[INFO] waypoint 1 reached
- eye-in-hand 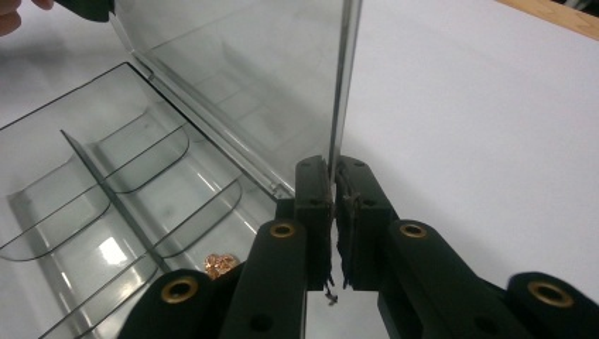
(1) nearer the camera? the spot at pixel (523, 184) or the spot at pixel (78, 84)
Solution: The spot at pixel (523, 184)
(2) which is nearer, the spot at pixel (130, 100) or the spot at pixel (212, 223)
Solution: The spot at pixel (212, 223)
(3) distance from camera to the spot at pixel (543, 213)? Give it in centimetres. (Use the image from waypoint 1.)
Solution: Approx. 18.4 centimeters
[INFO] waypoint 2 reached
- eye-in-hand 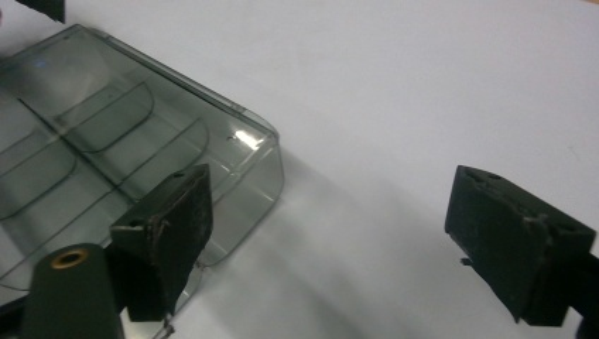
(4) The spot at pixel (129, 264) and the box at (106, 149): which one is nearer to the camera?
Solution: The spot at pixel (129, 264)
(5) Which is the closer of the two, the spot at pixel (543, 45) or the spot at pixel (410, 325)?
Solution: The spot at pixel (410, 325)
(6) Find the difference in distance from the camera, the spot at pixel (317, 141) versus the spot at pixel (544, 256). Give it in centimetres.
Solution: Approx. 13.6 centimeters
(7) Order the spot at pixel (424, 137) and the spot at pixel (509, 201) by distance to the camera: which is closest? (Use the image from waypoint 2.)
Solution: The spot at pixel (509, 201)
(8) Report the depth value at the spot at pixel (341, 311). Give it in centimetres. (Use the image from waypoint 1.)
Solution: Approx. 15.9 centimeters
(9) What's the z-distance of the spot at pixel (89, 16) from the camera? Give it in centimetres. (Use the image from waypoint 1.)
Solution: Approx. 17.3 centimeters
